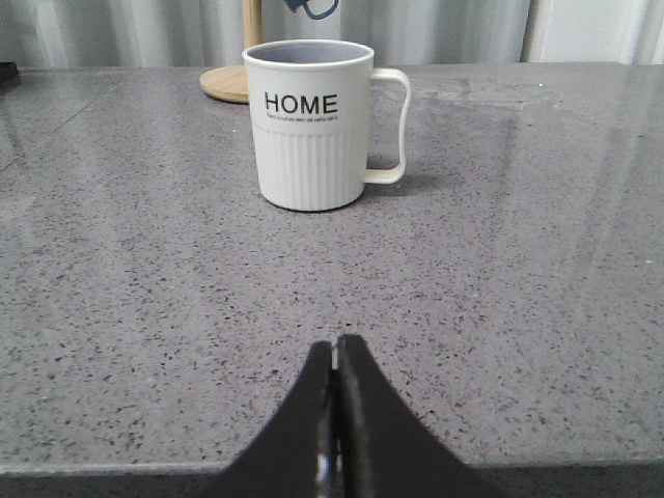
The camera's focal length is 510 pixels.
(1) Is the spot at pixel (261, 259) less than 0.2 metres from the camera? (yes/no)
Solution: no
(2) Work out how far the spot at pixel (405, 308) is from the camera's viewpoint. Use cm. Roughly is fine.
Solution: 26 centimetres
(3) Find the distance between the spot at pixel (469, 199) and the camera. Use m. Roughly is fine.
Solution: 0.36 metres
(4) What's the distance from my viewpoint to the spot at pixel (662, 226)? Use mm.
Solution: 330 millimetres
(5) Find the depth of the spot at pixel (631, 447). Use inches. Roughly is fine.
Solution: 7 inches
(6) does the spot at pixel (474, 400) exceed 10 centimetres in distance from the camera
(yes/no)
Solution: yes
